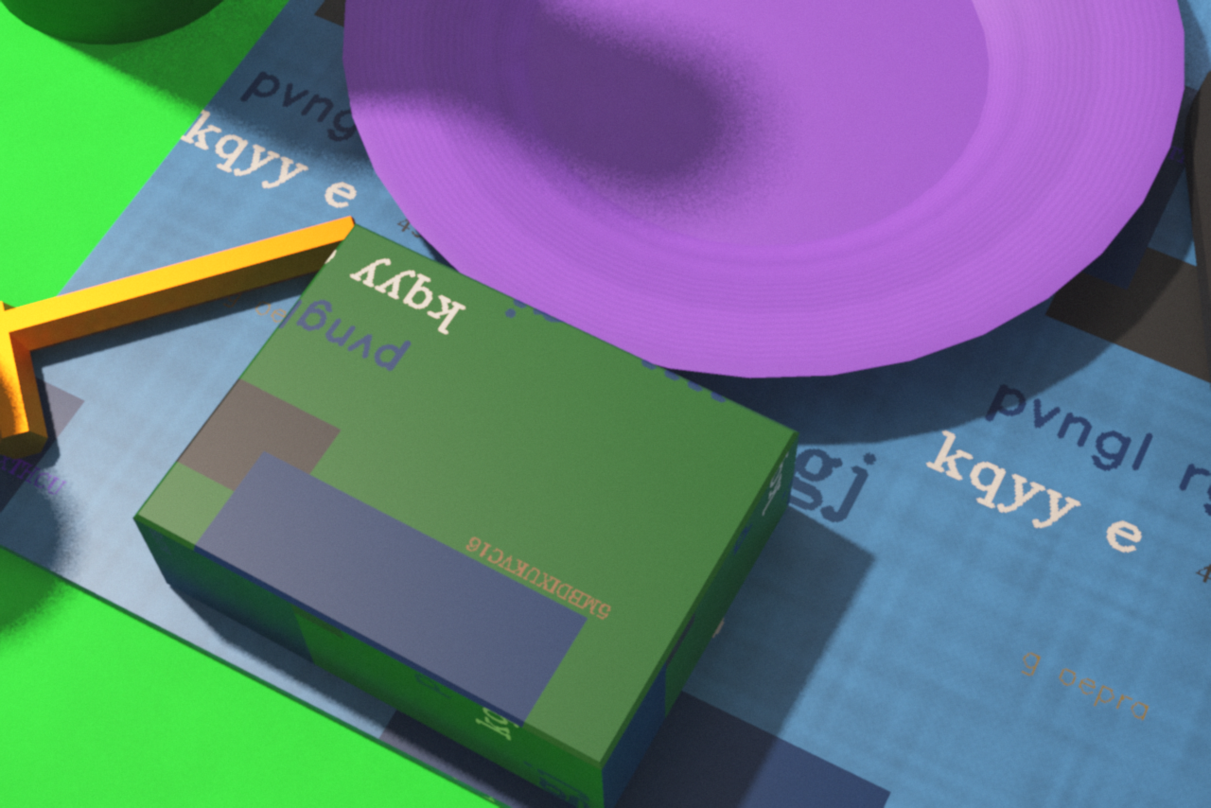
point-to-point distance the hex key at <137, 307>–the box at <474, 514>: 3.5 inches.
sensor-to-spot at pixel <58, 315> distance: 14.2 inches.
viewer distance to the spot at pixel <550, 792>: 12.7 inches.
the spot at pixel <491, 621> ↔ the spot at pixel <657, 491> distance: 1.4 inches.
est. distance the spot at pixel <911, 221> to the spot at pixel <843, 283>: 0.9 inches.
